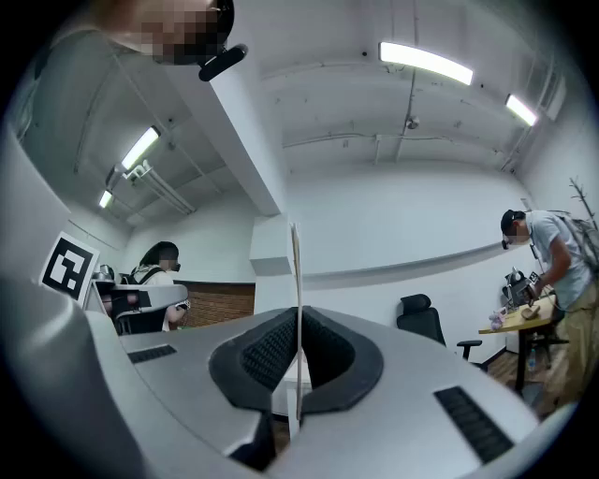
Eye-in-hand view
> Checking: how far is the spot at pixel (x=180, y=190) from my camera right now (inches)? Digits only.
92.3
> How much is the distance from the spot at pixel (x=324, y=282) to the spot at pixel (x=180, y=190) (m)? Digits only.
3.257
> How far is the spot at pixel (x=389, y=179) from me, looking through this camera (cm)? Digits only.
171.7
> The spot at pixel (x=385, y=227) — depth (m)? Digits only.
1.426
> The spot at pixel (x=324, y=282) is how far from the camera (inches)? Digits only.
57.9
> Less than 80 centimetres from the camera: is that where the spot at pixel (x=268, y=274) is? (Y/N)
N
